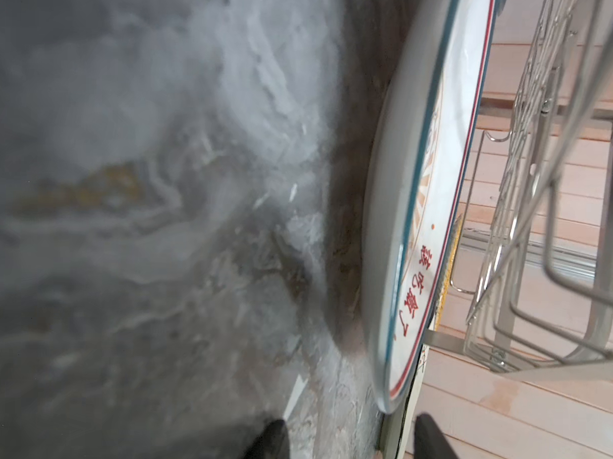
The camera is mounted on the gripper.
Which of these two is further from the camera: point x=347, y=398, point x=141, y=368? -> point x=347, y=398
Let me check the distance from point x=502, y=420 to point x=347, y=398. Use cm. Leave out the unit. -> 59.0
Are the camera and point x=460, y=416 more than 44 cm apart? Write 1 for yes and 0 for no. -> 1
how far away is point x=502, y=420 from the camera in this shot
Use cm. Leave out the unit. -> 57.3
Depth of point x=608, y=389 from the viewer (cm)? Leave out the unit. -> 55.2
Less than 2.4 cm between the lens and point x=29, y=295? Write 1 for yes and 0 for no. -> 0
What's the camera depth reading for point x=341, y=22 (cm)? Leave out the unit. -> 7.9
